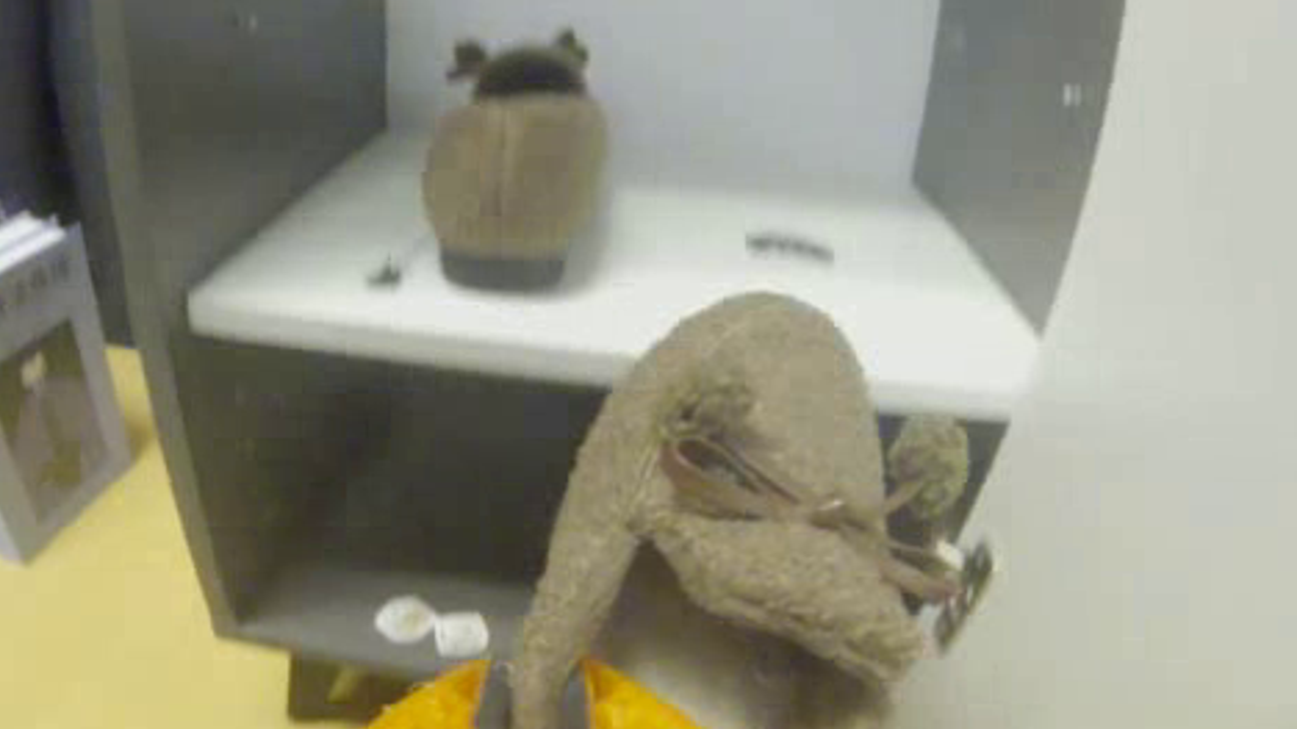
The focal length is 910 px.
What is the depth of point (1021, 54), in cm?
33.6
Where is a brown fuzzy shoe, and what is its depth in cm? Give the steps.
Position in the image: (516, 153)
Endpoints: (428, 160), (602, 160)
Span in pixels = 602 - 428 = 174 px
Real span ≈ 6.4 cm
Distance = focal length · real span / span in pixels = 910 · 6.4 / 174 = 33.5 cm
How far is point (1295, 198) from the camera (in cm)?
16.1
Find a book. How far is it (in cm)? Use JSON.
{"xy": [1, 320], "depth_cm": 53.0}
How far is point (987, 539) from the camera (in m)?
0.320
